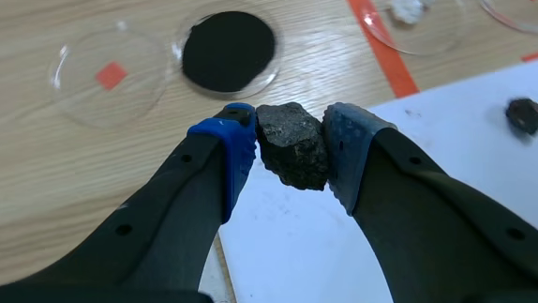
the empty petri dish at (110, 76)/the dark mineral at (292, 152) farther from lens - The empty petri dish.
the empty petri dish at (110, 76) width - 3.8 inches.
dist the empty petri dish at (110, 76) to the dark mineral at (292, 152) - 8.6 inches.
